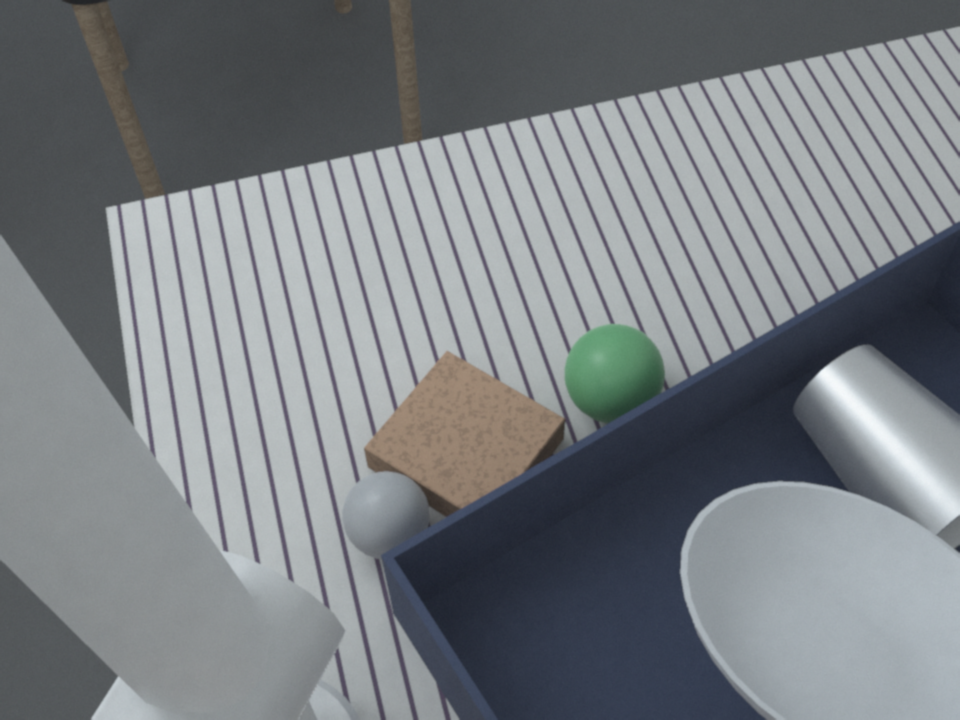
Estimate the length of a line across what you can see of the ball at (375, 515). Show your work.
Real size ≈ 4.5 cm
Edge pixels: (347, 534), (419, 487)
Apparent size = √((419 − 347)² + (534 − 487)²) = 86 px
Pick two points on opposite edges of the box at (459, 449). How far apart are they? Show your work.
Real size ≈ 8.1 cm
Edge pixels: (427, 501), (502, 382)
Apparent size = √((502 − 427)² + (501 − 382)²) = 141 px
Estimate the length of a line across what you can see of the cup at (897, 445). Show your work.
Real size ≈ 6.4 cm
Edge pixels: (859, 495), (936, 397)
Apparent size = √((936 − 859)² + (495 − 397)²) = 125 px
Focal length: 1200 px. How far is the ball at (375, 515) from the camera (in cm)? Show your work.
Depth = focal length × real size / apparent size = 1200 × 4.5 / 86 = 62.8 cm
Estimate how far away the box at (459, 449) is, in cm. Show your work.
Depth = focal length × real size / apparent size = 1200 × 8.1 / 141 = 68.9 cm
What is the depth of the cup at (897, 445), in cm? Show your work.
Depth = focal length × real size / apparent size = 1200 × 6.4 / 125 = 61.4 cm
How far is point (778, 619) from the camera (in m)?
0.557
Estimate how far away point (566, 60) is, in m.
1.944
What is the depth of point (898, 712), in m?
0.529
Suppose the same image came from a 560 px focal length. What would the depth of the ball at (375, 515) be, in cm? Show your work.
Depth = focal length × real size / apparent size = 560 × 4.5 / 86 = 29.3 cm
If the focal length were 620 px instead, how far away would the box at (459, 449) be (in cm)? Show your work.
Depth = focal length × real size / apparent size = 620 × 8.1 / 141 = 35.6 cm
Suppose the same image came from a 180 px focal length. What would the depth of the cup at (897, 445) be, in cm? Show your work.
Depth = focal length × real size / apparent size = 180 × 6.4 / 125 = 9.2 cm
